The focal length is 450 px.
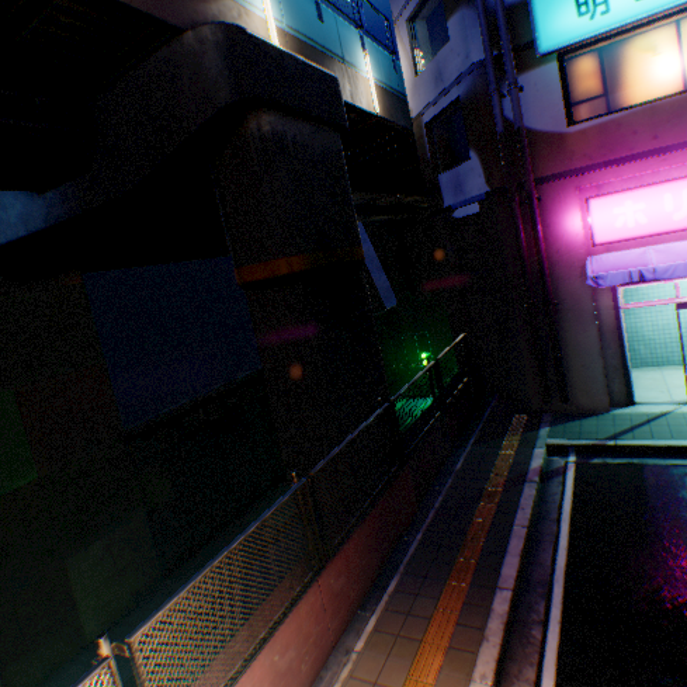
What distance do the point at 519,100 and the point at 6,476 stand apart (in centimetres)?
1801

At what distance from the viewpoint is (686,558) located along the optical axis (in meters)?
6.22

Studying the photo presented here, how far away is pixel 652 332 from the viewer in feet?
40.8

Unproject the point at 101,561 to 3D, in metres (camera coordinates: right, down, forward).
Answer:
(-8.40, 7.54, 17.39)

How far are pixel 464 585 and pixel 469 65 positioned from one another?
424 inches

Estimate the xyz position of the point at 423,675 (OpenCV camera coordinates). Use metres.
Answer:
(0.95, 3.74, 5.43)

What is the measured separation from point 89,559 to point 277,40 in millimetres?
17529

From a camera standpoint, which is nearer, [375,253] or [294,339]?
[294,339]

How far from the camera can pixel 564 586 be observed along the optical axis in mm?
6334

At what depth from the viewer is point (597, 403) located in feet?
34.9

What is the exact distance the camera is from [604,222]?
9.57 meters

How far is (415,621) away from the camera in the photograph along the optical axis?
6.19 m

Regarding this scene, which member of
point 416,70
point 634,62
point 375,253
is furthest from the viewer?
point 375,253

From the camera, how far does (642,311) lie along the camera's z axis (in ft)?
40.7

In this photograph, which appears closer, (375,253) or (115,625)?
(115,625)

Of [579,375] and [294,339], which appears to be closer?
[294,339]

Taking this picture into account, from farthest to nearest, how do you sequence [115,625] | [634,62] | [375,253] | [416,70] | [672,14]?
1. [375,253]
2. [115,625]
3. [416,70]
4. [634,62]
5. [672,14]

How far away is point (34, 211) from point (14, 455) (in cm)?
829

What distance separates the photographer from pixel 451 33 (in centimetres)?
1040

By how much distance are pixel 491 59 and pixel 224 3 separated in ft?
19.0

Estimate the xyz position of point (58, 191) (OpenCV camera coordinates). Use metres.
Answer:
(-6.46, -3.54, 10.55)

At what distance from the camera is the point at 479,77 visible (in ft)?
32.7

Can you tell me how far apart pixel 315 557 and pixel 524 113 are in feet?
32.7
